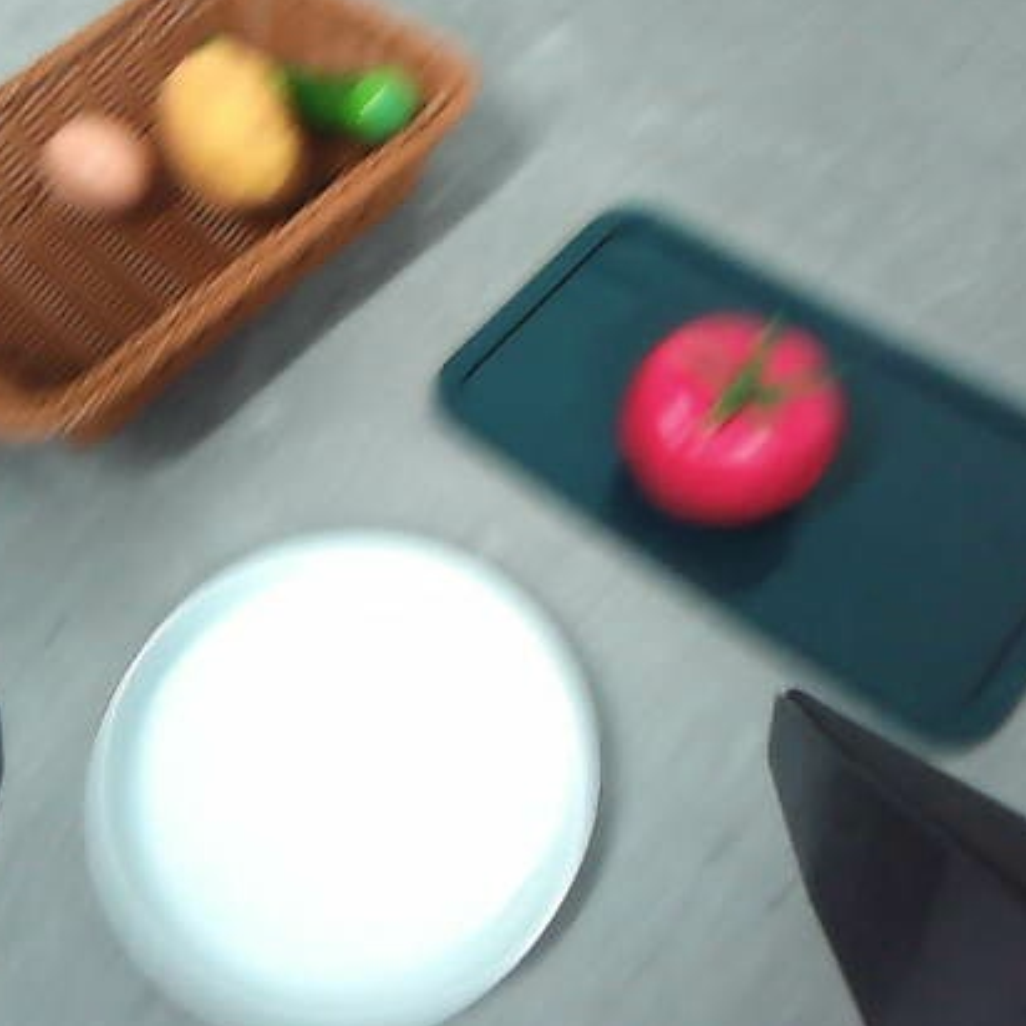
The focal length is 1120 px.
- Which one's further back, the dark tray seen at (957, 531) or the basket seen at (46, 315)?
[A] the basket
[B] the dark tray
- A
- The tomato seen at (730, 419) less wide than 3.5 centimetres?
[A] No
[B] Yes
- A
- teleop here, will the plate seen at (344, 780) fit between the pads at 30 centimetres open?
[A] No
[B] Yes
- B
